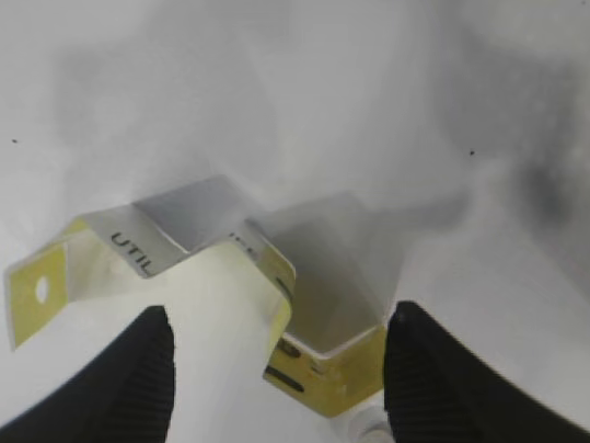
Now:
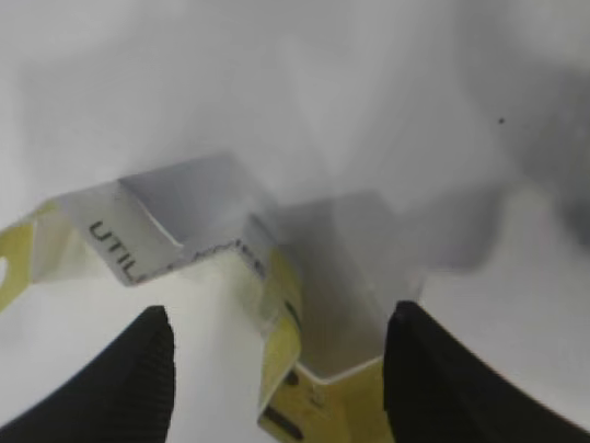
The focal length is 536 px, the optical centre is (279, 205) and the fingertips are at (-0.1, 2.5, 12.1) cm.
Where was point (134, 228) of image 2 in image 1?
[147, 237]
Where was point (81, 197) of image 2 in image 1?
[102, 216]
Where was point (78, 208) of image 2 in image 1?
[100, 224]
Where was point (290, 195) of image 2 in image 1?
[278, 202]
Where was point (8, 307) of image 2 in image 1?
[53, 319]
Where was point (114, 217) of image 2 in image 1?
[130, 230]
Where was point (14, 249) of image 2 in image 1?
[52, 269]
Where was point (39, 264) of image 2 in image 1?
[73, 283]
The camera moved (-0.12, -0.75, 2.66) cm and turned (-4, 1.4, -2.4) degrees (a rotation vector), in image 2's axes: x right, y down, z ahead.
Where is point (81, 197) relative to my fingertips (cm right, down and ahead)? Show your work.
Match in image 1: (102, 216)
Lens distortion: small
With the camera's turn undone = (102, 216) rotated by (4, -1.4, 2.4) degrees = (88, 171)
Shift in y = 171 − 197 = -26 px
Pixels from centre = 171 − 205 = -34 px
Depth = (focal length × move down − pixels from centre × move ahead) ÷ shift = (536 × (-0.75) − (-34) × 2.66) ÷ (-26) = (-402 − (-90.44)) ÷ (-26) = -311.56 ÷ (-26) = 12.0 cm
Right of the camera = (x − centre x) × depth ÷ focal length = (81 − 279) × 12.0 ÷ 536 = -4.4 cm
Down from the camera = (y − centre y) × depth ÷ focal length = (197 − 205) × 12.0 ÷ 536 = -0.2 cm
From the fingertips = (right, down, depth) − fingertips = (-4.4, -0.2, 12.0) − (-0.1, 2.5, 12.1) = (-4.3, -2.7, -0.1) cm
Between the fingers? no
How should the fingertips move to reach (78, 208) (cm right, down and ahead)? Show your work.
Match in image 1: (100, 224)
Lens distortion: small
With the camera's turn undone = (100, 224) rotated by (4, -1.4, 2.4) degrees = (85, 179)
Shift in y = 179 − 208 = -29 px
Pixels from centre = 179 − 205 = -26 px
Depth = (focal length × move down − pixels from centre × move ahead) ÷ shift = (536 × (-0.75) − (-26) × 2.66) ÷ (-29) = (-402 − (-69.16)) ÷ (-29) = -332.84 ÷ (-29) = 11.5 cm
Right of the camera = (x − centre x) × depth ÷ focal length = (78 − 279) × 11.5 ÷ 536 = -4.3 cm
Down from the camera = (y − centre y) × depth ÷ focal length = (208 − 205) × 11.5 ÷ 536 = 0.1 cm
From the fingertips = (right, down, depth) − fingertips = (-4.3, 0.1, 11.5) − (-0.1, 2.5, 12.1) = (-4.2, -2.4, -0.6) cm
Between the fingers? no
